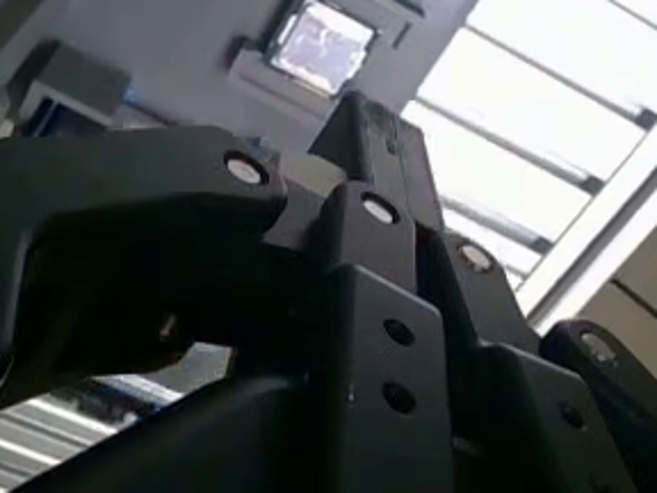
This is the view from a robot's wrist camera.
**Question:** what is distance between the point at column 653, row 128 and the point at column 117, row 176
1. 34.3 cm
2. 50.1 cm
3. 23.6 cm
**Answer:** 1

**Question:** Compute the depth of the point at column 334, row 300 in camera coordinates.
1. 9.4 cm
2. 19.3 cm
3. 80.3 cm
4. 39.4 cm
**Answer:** 1

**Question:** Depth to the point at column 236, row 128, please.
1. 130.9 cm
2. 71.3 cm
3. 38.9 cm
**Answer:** 3

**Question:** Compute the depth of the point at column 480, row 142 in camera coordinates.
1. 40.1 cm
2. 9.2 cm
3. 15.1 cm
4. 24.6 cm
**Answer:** 1

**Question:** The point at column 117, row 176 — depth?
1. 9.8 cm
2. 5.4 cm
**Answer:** 1

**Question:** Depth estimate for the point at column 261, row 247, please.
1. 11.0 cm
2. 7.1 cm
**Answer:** 1

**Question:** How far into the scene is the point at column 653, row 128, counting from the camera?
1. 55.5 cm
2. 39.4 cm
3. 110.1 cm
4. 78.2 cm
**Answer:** 2

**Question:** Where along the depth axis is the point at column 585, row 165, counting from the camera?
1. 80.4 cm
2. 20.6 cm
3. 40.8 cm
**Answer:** 3

